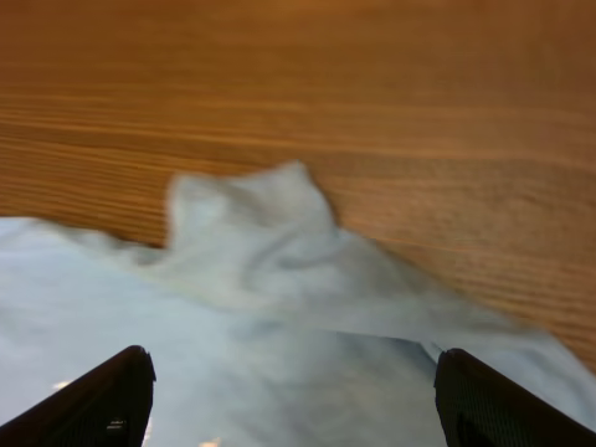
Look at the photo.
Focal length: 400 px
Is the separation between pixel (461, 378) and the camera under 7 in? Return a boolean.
True
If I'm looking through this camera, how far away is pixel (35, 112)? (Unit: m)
About 0.265 m.
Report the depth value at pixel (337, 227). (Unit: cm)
About 20.0 cm.
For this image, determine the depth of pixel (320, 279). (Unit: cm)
About 18.6 cm.
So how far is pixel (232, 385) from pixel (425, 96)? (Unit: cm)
About 17.4 cm.
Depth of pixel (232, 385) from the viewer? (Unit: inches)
About 7.9 in.
